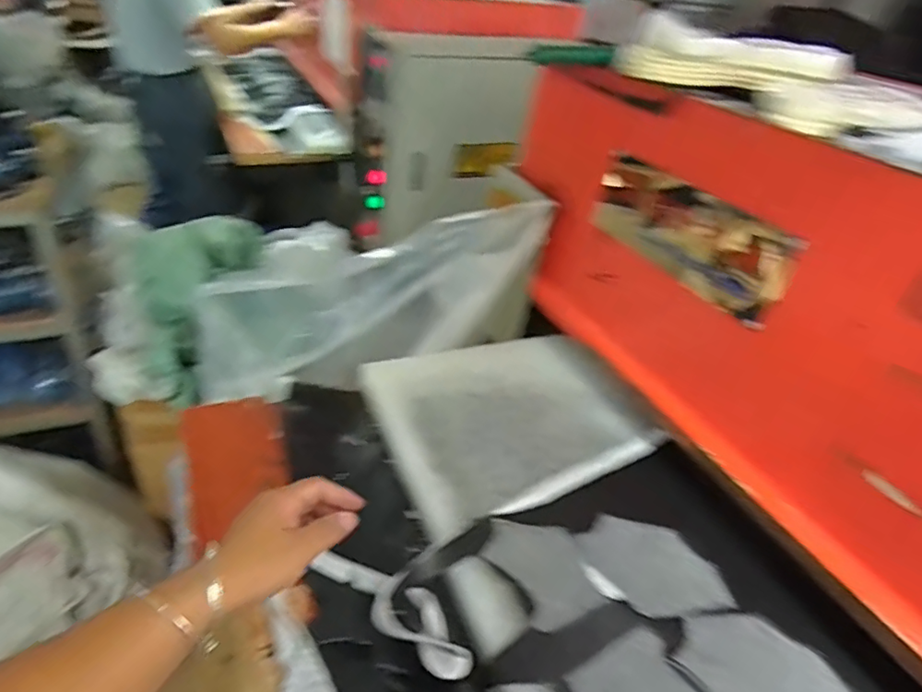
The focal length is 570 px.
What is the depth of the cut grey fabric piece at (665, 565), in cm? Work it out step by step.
Edge pixels: (581, 564), (735, 599)
Real size ≈ 16.4 cm
Size in pixels = √((735 − 581)² + (599 − 564)²) = 158 px
Depth = focal length × real size / size in pixels = 570 × 16.4 / 158 = 59.2 cm
